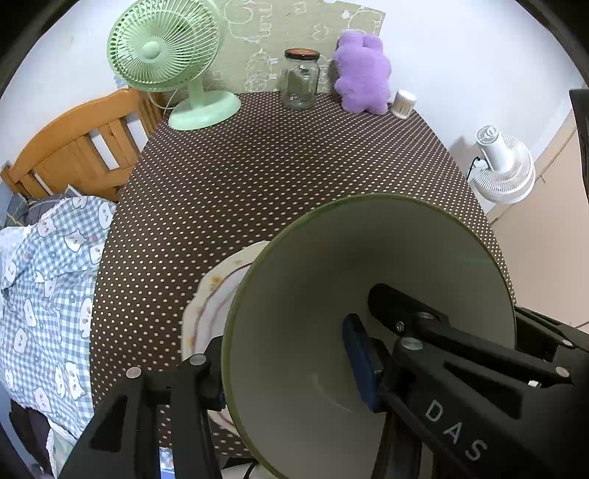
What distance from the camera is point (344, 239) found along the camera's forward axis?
0.325 feet

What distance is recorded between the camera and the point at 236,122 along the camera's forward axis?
15.45 inches

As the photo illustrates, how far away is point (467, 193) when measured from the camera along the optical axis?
1.209 feet

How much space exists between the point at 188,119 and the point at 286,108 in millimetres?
218

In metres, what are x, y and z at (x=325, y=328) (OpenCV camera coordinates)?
(0.015, 0.036, 0.110)

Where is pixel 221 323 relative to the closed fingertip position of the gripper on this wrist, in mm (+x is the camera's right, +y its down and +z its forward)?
(-70, 27, 65)

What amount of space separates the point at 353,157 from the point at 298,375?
0.368 m

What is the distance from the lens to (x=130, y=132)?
46.8 centimetres

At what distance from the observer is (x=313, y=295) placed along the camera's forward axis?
0.104 meters

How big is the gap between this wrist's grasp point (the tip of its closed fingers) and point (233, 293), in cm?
9.5

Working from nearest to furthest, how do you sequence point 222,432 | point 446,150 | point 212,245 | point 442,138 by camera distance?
1. point 222,432
2. point 212,245
3. point 446,150
4. point 442,138

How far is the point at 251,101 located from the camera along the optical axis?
438 mm

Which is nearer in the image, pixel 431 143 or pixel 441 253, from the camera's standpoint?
pixel 441 253

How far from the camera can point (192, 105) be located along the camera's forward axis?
0.379m

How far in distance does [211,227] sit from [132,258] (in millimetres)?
125

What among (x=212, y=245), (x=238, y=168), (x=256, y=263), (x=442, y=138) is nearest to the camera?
(x=256, y=263)

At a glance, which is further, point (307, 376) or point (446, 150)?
point (446, 150)

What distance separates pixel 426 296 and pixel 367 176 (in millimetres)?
289

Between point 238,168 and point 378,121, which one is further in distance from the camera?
point 378,121

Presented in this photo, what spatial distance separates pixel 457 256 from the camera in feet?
0.299

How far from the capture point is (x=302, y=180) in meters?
0.331

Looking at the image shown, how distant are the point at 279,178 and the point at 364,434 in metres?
0.327

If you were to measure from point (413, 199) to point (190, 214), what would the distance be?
0.941 feet

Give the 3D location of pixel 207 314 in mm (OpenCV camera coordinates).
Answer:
(-84, 55, 197)

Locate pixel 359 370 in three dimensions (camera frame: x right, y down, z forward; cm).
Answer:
(2.5, 4.6, 8.1)

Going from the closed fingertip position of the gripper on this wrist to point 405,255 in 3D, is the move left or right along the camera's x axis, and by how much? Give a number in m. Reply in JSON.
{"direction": "right", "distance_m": 0.056}

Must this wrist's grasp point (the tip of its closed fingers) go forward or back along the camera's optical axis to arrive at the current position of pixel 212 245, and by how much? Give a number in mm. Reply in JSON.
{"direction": "forward", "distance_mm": 143}
